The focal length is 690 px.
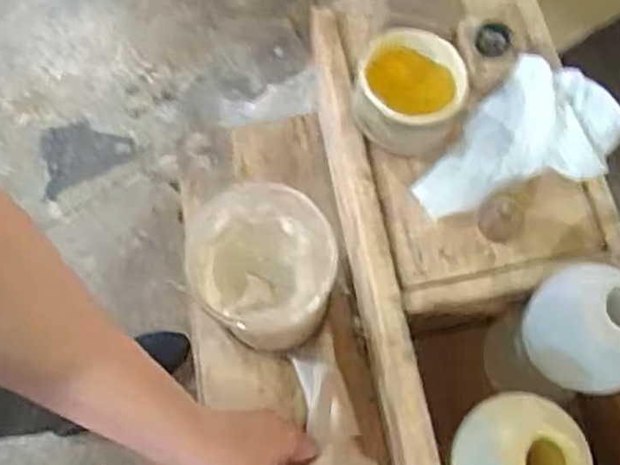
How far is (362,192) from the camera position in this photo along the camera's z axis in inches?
20.00

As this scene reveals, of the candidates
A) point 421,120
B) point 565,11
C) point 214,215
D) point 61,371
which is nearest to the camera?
point 61,371

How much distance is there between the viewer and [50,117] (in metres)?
1.39

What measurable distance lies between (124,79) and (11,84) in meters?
0.21

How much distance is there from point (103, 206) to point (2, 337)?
3.232ft

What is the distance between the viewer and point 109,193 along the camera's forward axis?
136.2 centimetres

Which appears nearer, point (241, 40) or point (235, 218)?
point (235, 218)

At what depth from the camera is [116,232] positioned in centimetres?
130.1

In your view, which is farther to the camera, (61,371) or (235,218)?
(235,218)

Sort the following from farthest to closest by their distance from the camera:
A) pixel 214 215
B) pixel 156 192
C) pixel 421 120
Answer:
pixel 156 192, pixel 214 215, pixel 421 120

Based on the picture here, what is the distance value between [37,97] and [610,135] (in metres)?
1.20

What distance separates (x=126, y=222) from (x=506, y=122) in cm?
93.7

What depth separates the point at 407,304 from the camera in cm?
49.7

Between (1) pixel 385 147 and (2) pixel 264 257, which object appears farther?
(2) pixel 264 257

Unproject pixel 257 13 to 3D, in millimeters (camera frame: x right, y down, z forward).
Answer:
(-113, -475, 1479)

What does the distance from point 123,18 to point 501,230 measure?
1.20m

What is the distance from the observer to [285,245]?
0.60m

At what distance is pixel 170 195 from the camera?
1.34m

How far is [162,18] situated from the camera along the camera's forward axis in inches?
57.32

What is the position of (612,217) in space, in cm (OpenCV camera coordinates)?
(22.8, -1.1, 50.3)

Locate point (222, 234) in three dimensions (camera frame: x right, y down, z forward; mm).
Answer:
(-71, 0, 588)

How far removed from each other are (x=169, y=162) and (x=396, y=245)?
3.127ft

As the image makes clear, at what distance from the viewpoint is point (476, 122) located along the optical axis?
0.52 m
